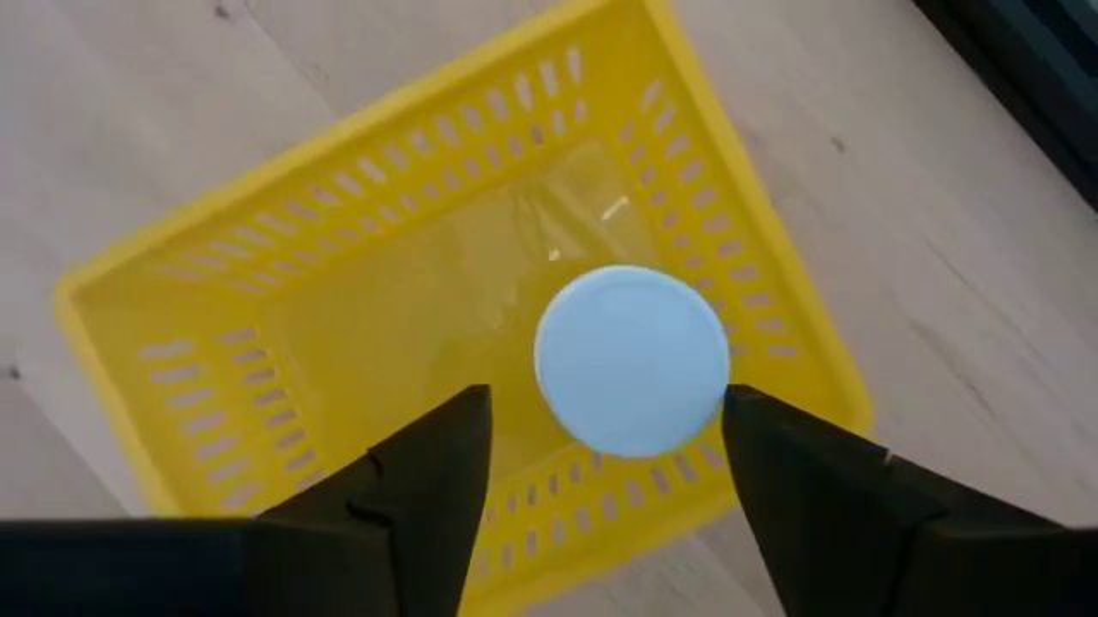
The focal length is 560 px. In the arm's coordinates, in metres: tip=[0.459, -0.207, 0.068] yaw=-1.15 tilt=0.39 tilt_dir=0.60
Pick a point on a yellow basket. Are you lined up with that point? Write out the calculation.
Yellow basket: pixel (208, 362)
Going straight down, the gripper lands at: (603, 405)
Offset right in the picture ≈ -0.107 m
Offset up in the picture ≈ 0.004 m
Picture right, in the arm's axes = (cos(yaw), sin(yaw)) = (cos(-1.15), sin(-1.15)) = (0.408, -0.913)
Picture up, in the arm's axes = (-sin(yaw), cos(yaw)) = (0.913, 0.408)
Move = offset right · picture right + offset up · picture up = -0.107 · (0.408, -0.913) + 0.004 · (0.913, 0.408) = (-0.040, 0.099) m
New position = tip + move = (0.459, -0.207) + (-0.040, 0.099) = (0.419, -0.108) m
Length of the move = √((-0.040)² + 0.099²) = 0.107 m
Lined up (within 0.02 m)? 0.107 ≥ 0.02, so no
